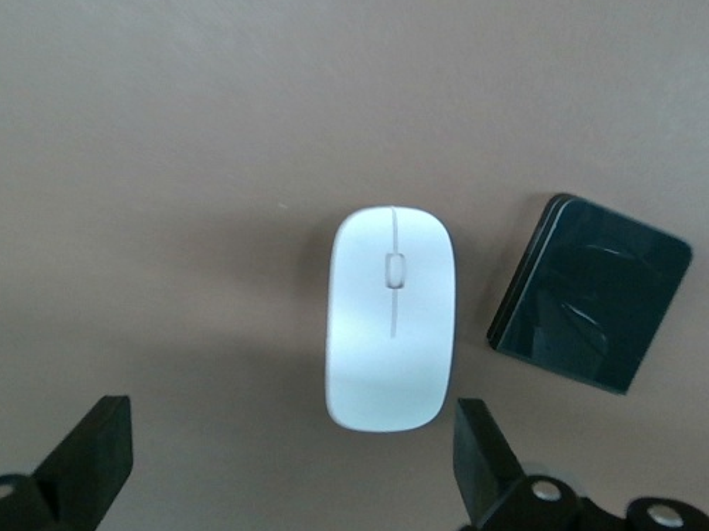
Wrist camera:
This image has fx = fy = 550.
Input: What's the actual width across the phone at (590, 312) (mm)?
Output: It measures about 74 millimeters.
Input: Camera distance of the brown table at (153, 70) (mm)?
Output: Its depth is about 246 millimeters.
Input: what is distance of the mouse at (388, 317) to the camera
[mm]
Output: Close to 251 millimeters.
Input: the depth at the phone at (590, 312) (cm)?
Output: Looks like 25.7 centimeters.
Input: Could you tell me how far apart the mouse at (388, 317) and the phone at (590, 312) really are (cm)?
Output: About 9.6 centimeters.
